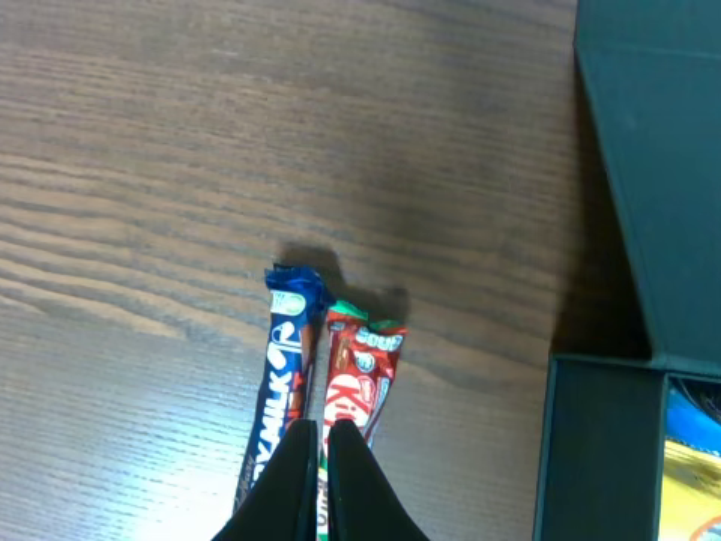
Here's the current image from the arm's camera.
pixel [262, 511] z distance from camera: 2.3 in
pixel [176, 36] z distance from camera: 10.2 in
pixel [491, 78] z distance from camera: 10.5 in
